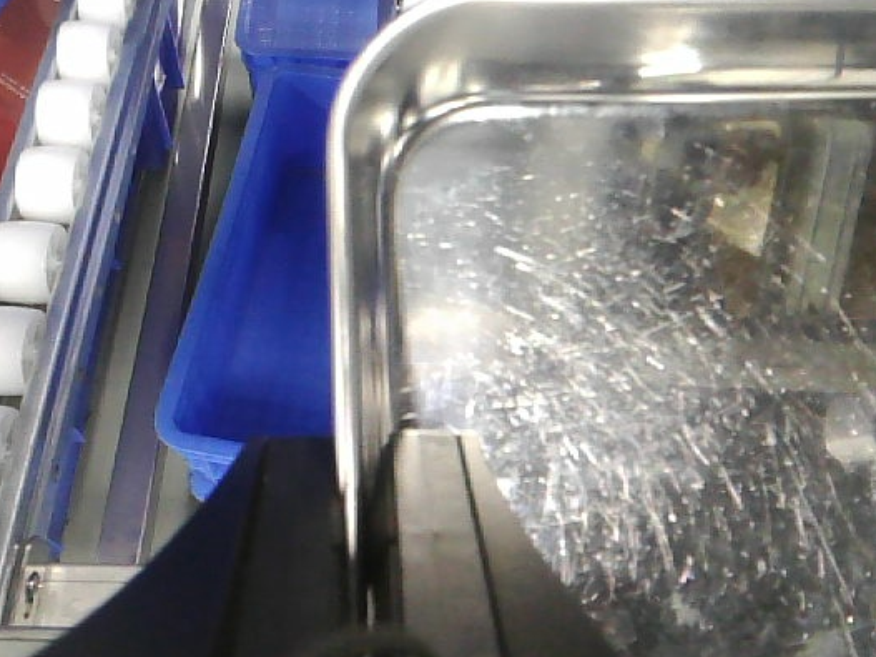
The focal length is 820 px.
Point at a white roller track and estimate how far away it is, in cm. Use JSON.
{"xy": [17, 271], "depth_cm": 29.1}
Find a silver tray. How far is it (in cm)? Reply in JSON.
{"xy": [635, 353], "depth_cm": 15.0}
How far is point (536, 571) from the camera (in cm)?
8.1
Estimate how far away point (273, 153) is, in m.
0.693
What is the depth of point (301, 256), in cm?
80.1
